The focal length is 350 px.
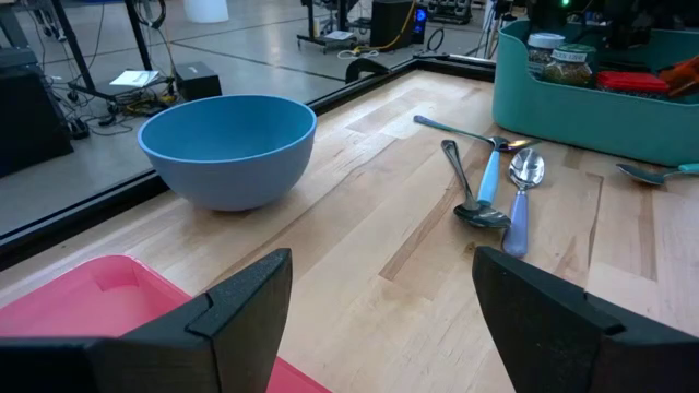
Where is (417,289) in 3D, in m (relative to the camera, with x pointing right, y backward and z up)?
(0.046, -0.251, -0.064)

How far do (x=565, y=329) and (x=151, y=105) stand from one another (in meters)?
3.471

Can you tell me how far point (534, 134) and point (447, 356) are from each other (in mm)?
352

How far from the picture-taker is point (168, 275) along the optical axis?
0.846 ft

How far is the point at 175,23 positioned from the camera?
5.284 m

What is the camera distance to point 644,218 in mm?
321

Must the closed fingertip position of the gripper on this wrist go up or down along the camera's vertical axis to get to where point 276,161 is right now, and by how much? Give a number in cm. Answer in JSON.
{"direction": "up", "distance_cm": 4.9}

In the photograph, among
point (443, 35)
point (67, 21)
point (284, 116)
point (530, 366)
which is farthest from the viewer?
point (443, 35)

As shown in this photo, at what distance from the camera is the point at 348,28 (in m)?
4.932

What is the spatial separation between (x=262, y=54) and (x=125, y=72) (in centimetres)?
162.1

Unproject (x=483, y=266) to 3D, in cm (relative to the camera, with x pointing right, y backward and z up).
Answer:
(3.7, -10.1, -1.9)

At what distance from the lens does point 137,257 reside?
27.2cm

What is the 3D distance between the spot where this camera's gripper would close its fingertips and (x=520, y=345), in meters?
0.043

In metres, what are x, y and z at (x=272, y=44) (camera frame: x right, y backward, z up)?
(-1.102, -4.836, 2.137)

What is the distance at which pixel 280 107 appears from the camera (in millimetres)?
363

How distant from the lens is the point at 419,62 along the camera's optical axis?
730mm

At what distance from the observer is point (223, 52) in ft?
14.459

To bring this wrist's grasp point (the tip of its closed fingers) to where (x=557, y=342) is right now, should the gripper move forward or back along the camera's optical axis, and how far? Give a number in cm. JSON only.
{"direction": "back", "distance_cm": 4.0}

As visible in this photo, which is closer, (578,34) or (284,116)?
(284,116)

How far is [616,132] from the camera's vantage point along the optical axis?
40.2 cm

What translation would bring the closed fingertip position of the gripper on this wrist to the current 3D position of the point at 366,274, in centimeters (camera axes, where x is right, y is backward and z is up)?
(0.0, -15.2, -3.6)

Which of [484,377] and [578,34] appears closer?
[484,377]

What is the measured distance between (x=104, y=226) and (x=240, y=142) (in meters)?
0.147

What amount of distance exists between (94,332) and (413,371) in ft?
0.567

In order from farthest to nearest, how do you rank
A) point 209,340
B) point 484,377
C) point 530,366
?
point 484,377 > point 530,366 > point 209,340

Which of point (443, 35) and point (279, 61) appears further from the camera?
point (443, 35)

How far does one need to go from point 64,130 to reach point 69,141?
0.073 m
